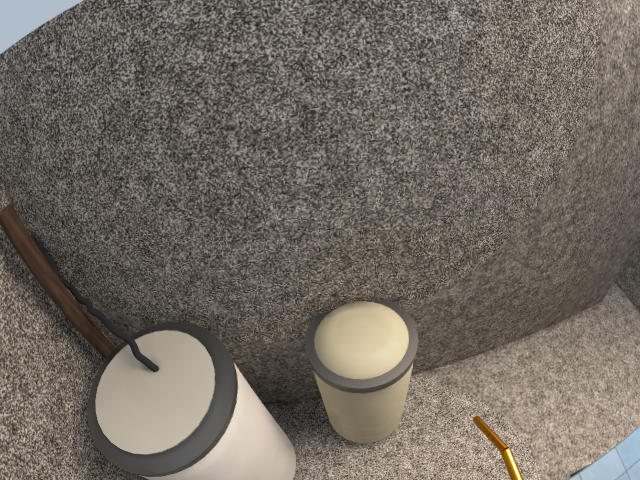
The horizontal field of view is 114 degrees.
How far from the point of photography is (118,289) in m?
1.213

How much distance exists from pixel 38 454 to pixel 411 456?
6.281 ft

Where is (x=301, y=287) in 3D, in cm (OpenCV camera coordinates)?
(-7.8, 20.1, 134.6)

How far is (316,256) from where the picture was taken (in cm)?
125.5

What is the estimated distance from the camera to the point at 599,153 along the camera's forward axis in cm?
113.5

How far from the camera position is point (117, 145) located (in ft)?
2.827

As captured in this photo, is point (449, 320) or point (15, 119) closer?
point (15, 119)

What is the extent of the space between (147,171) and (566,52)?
1607 mm

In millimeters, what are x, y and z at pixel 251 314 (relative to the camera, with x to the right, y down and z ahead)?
(-311, 338, 1408)

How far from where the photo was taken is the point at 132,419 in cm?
84.4

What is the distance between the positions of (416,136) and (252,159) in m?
0.545

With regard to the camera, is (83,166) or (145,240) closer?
(83,166)

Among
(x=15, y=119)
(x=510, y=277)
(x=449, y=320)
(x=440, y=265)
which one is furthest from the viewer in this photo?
(x=449, y=320)

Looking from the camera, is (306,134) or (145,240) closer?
(306,134)

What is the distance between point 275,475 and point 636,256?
329.9cm

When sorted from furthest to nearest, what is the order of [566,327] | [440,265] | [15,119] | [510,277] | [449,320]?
[566,327], [449,320], [510,277], [440,265], [15,119]

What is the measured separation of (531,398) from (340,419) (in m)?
1.363

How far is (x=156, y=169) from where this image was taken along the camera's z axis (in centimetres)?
93.9

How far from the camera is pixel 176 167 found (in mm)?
949

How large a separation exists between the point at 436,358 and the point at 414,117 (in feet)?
5.282

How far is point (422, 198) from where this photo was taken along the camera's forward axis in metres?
1.161

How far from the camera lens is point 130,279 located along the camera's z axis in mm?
1190

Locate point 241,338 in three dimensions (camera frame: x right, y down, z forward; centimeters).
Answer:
(-38.8, 48.7, 150.7)
